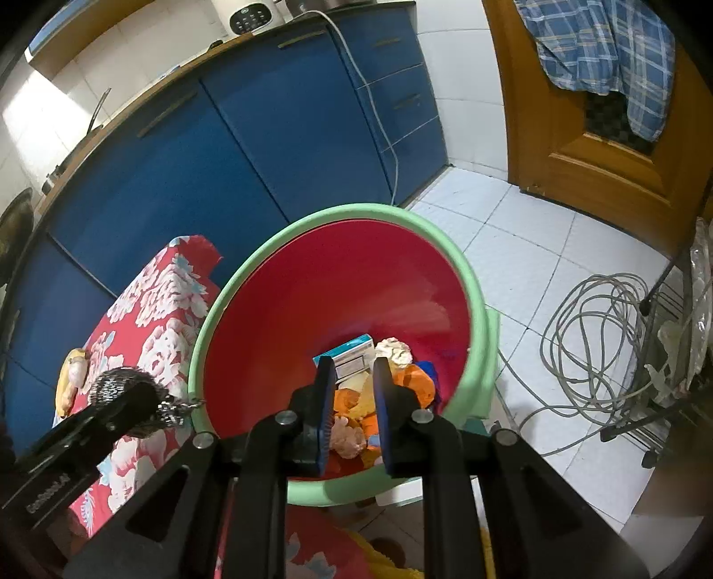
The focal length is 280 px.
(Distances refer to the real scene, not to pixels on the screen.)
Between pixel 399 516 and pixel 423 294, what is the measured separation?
54.2cm

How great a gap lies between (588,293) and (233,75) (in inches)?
42.75

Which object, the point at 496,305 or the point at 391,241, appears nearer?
the point at 391,241

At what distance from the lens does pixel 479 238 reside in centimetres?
83.9

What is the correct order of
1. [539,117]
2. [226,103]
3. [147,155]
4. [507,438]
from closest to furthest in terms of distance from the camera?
[507,438] < [147,155] < [226,103] < [539,117]

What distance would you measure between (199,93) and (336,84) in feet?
1.232

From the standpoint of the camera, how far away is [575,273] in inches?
25.07

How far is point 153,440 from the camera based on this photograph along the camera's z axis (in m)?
0.148

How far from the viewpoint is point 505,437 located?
6.4 cm

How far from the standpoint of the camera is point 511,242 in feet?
2.578

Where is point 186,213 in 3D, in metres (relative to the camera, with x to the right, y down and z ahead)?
(-0.384, -0.188, 0.522)

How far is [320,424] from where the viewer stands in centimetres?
7.7

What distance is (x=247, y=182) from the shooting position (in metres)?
0.591

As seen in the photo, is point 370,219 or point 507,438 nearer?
point 507,438

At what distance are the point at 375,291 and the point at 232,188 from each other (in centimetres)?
47.6

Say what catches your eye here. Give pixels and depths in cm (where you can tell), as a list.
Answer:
- banana (67, 383)
- coiled grey cable (593, 339)
- bin (473, 285): 16.9 cm
- small box (352, 354): 38.7 cm
- wire rack (669, 356)

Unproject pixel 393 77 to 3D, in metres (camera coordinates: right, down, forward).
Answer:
(0.128, -0.721, 0.688)

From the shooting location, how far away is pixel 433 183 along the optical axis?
42.49 inches
